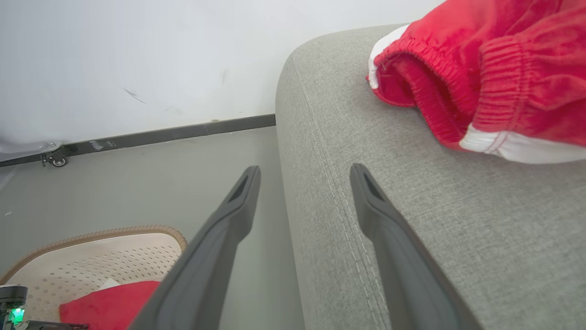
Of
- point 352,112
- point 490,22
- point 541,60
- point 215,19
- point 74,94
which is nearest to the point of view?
point 541,60

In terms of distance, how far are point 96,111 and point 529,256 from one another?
92.3 centimetres

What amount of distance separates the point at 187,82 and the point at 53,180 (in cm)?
52.7

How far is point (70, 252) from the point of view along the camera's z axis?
364mm

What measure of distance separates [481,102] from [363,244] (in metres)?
0.098

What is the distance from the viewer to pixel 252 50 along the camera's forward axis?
60.7 centimetres

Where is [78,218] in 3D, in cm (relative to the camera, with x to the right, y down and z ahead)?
(-56.2, 14.2, 58.0)

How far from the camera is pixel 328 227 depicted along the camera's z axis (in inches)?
6.69

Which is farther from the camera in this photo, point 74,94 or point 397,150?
point 74,94

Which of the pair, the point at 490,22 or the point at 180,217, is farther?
the point at 180,217

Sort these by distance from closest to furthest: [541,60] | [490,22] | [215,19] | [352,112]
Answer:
[541,60] < [490,22] < [352,112] < [215,19]

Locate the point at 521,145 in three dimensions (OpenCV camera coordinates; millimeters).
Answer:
(113, -9, 107)

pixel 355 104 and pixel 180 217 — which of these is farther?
pixel 180 217

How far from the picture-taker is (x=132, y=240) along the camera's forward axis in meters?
0.374

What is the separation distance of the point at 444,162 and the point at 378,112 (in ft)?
0.226

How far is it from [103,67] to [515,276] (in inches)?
32.75

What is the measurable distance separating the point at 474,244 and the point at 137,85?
31.00 inches

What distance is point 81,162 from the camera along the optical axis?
28.43 inches

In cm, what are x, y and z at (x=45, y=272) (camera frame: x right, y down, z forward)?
(-41.2, 18.0, 35.8)

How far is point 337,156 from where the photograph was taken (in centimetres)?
18.9

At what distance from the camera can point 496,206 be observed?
0.123m

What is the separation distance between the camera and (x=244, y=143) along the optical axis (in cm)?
73.2

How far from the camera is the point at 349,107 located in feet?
0.692
